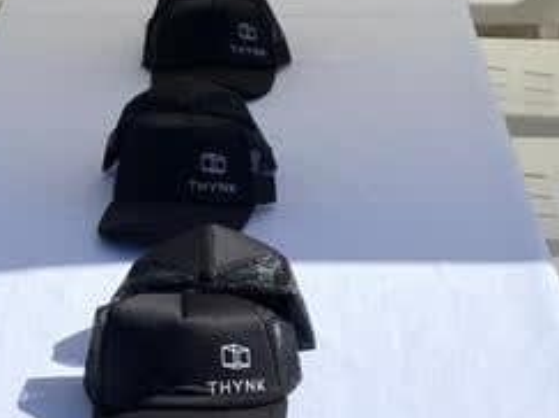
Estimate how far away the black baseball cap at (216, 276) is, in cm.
215.2
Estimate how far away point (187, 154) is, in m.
2.49
